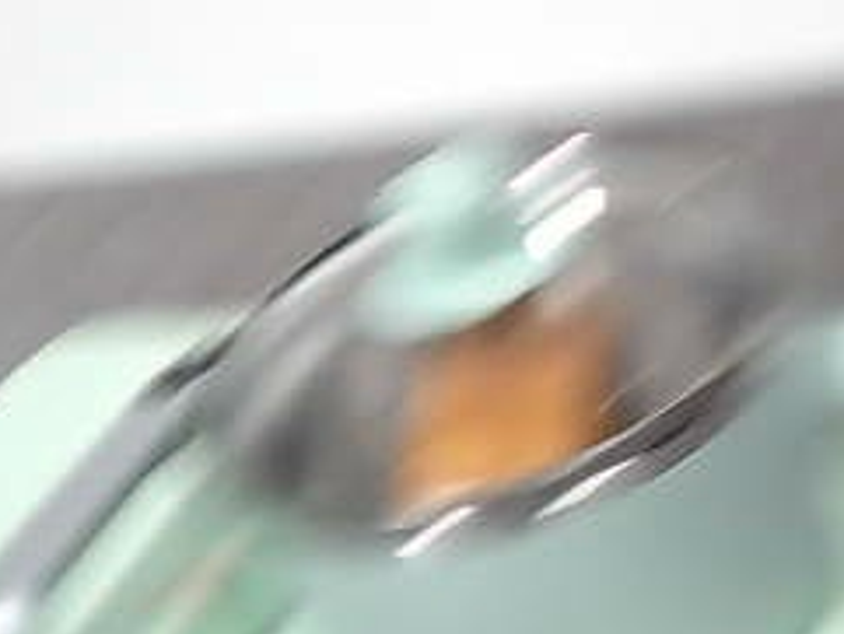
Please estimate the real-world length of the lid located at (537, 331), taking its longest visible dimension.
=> 14.9 cm.
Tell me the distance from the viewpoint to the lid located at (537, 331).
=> 40.7 cm.
